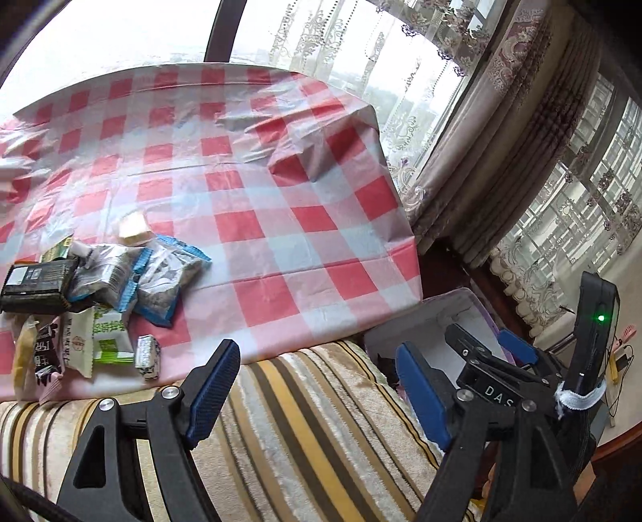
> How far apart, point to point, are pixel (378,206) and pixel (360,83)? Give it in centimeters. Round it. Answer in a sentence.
In the real scene, pixel (378,206) and pixel (360,83) are separated by 59 cm, point to point.
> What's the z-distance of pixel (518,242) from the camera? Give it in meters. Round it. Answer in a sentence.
From the lens, pixel (518,242) is about 1.26 m away.
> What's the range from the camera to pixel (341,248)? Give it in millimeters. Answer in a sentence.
Along the camera's viewing axis, pixel (341,248) is 335 mm out.
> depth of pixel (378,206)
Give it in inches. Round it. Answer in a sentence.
The distance from the camera to pixel (378,206) is 14 in.
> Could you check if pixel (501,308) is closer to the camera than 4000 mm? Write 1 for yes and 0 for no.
1
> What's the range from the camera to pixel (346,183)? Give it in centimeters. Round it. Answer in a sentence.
In camera coordinates, pixel (346,183) has a depth of 38 cm.
